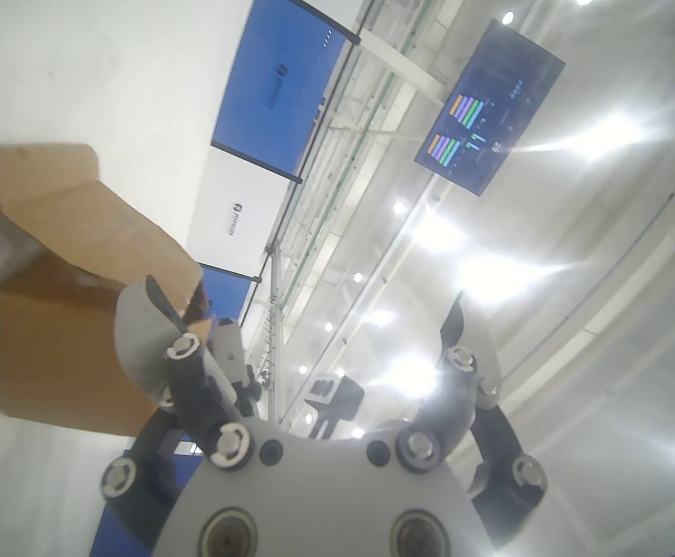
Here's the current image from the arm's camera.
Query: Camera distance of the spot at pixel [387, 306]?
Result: Roughly 502.1 cm.
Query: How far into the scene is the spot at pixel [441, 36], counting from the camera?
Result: Roughly 353.7 cm.
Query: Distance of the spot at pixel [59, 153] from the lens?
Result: Roughly 11.4 cm.
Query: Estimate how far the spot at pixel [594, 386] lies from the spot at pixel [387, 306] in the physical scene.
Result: Roughly 345.9 cm.
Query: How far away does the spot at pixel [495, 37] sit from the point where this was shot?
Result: Roughly 238.8 cm.
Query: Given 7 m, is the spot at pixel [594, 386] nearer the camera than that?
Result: Yes.
